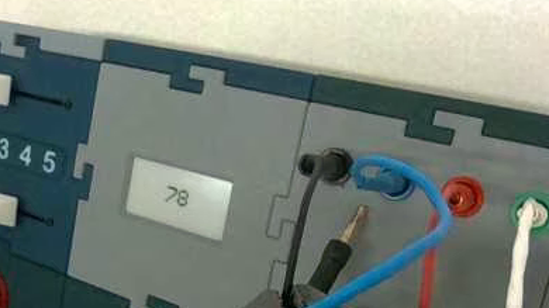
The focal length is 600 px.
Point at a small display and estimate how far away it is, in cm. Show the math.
Position in the image: (179, 197)
Opposite edges: (171, 225), (185, 171)
Size in the image = √((185 - 171)² + (225 - 171)²) = 56 px
True size ≈ 2.4 cm
Distance from the camera = focal length × true size / size in the image = 600 × 2.4 / 56 = 25.7 cm
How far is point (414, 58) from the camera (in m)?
0.289
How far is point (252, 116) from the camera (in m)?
0.233
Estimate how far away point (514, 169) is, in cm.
19.5
